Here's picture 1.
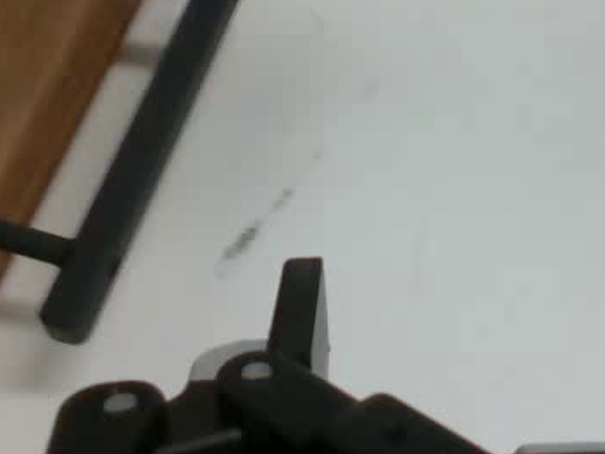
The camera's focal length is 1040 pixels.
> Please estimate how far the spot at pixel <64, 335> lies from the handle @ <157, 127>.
78 mm.
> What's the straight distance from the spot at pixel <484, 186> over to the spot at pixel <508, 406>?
92 mm.
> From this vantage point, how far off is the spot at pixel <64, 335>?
351 mm.
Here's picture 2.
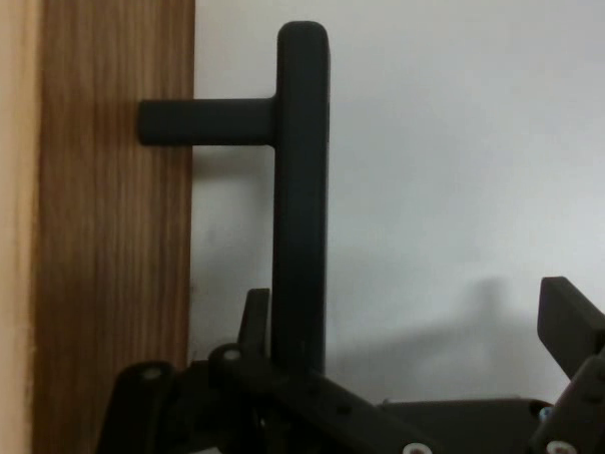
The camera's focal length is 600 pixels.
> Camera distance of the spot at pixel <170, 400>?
124 mm.
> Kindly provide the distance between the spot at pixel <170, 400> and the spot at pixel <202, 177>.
133 mm.
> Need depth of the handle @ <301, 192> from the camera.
164 mm.
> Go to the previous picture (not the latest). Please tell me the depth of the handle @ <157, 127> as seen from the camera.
371 mm.
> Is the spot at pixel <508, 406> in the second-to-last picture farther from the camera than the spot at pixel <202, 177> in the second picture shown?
Yes.
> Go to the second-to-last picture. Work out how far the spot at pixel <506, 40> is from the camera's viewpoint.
462 mm.
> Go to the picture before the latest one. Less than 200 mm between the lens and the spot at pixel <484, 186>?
No.
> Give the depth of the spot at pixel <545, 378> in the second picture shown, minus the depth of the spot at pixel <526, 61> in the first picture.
-235 mm.
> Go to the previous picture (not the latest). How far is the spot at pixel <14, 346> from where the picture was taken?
404 mm.
